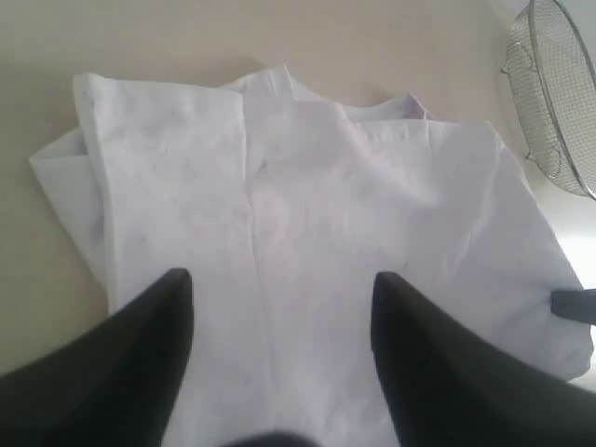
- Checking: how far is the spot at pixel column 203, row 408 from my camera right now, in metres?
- I'd estimate 0.273 m.
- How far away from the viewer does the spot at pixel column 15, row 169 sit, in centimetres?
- It's roughly 24.4 cm from the lens.
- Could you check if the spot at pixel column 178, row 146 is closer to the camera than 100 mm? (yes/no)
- no
